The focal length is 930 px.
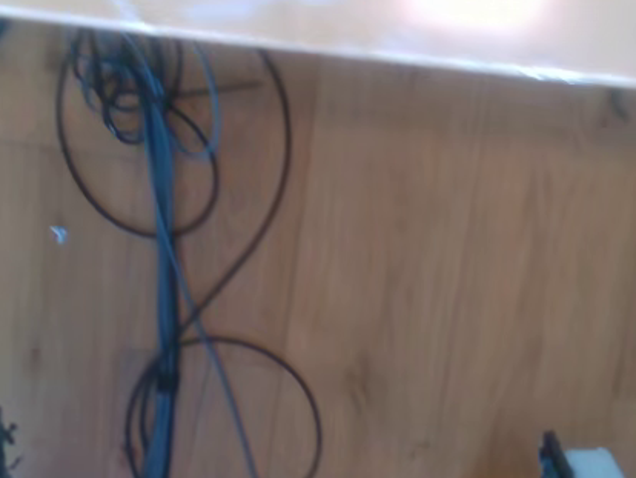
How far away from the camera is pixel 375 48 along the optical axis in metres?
0.326

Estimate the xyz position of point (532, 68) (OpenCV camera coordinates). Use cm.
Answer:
(7.3, -5.8, 32.4)

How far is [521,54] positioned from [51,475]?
0.520 m

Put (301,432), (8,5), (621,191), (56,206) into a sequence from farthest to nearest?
(56,206), (301,432), (621,191), (8,5)

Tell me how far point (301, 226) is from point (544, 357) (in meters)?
0.189

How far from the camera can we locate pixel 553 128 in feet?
2.020

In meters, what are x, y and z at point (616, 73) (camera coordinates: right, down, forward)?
(0.101, -0.056, 0.322)

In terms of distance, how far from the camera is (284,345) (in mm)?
679

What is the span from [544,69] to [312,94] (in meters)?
0.334

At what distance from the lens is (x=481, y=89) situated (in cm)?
62.2

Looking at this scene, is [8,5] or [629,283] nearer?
[8,5]

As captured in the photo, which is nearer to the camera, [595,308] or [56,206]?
[595,308]

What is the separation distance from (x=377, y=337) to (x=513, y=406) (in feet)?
0.341

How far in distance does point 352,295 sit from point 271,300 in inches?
2.32

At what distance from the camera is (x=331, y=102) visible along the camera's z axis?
647 millimetres

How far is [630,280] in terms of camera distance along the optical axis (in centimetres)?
63.5

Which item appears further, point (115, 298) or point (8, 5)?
point (115, 298)

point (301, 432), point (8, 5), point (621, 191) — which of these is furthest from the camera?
point (301, 432)

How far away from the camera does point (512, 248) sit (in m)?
0.637

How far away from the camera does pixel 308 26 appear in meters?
0.324

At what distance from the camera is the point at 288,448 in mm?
682

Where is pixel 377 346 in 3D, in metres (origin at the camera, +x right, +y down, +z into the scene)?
(0.042, 0.076, 0.665)

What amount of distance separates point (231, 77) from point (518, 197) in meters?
0.222
